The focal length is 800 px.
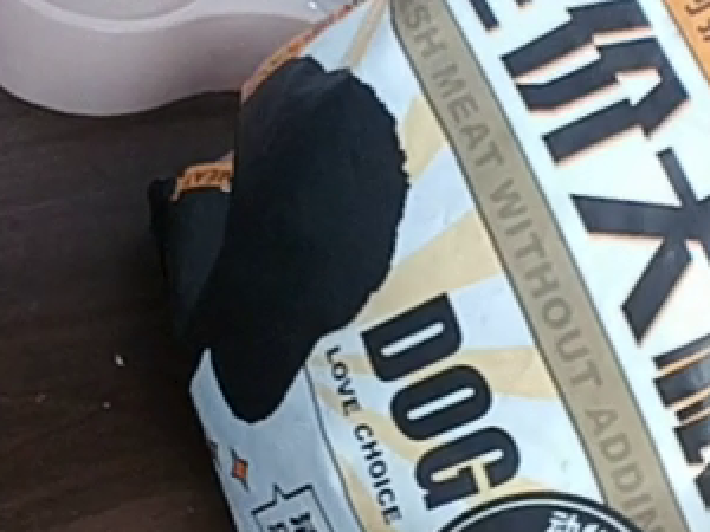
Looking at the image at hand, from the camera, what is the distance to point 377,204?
0.729 ft

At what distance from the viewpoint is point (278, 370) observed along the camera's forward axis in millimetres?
245

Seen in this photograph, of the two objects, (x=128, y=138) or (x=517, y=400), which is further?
(x=128, y=138)

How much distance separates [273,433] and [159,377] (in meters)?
0.111

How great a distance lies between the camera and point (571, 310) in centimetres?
19.7

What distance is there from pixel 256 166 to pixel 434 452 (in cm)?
10.4

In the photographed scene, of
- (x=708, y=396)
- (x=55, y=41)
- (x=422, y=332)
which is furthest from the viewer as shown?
(x=55, y=41)

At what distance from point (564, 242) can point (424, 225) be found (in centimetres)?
3.9

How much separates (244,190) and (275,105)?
2.9 cm

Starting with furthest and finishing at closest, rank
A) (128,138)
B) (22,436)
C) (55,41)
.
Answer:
1. (128,138)
2. (55,41)
3. (22,436)

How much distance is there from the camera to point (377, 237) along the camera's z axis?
0.223 metres

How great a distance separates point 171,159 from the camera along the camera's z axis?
394 millimetres

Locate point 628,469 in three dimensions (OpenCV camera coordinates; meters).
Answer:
(0.070, 0.051, 0.190)

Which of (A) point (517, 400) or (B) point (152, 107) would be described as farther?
(B) point (152, 107)

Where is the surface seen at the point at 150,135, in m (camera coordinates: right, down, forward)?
(-0.105, -0.067, 0.395)

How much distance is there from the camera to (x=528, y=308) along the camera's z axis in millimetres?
202

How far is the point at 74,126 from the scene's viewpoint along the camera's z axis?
380 mm

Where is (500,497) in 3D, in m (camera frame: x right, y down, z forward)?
(0.039, 0.062, 0.204)

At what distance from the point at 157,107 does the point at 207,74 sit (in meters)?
0.032

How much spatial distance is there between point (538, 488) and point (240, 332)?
0.358 feet

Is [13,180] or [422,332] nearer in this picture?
[422,332]

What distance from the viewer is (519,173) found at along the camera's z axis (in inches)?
7.96

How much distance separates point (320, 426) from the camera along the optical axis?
0.235 m
